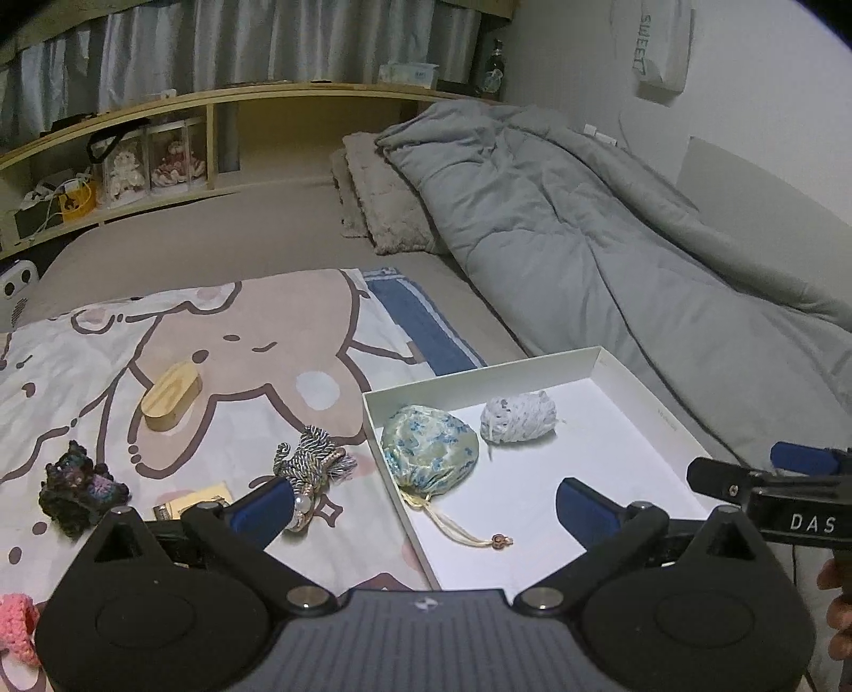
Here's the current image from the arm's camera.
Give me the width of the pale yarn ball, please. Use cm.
Roughly 4.7cm.

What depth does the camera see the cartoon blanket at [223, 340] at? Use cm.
Roughly 46.8cm.

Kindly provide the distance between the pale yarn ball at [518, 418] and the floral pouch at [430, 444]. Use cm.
Roughly 9.2cm.

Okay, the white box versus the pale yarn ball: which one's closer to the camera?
The pale yarn ball.

